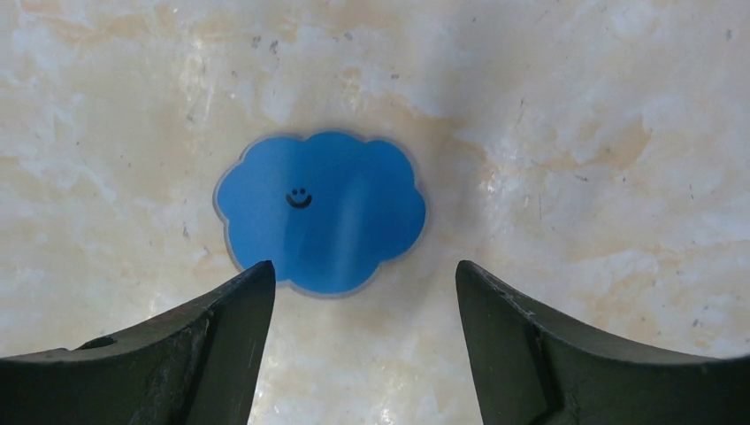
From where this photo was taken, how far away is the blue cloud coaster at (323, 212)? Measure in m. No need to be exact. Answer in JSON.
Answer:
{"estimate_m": 0.16}
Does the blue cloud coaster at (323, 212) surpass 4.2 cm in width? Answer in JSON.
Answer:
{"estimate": true}
